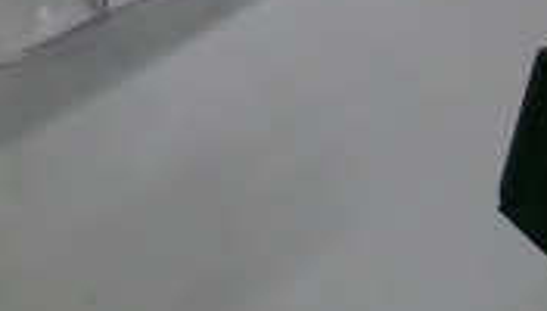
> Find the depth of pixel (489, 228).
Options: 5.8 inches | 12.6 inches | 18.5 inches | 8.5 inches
8.5 inches
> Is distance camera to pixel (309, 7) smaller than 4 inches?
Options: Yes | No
No
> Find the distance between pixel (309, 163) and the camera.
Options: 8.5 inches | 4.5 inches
8.5 inches
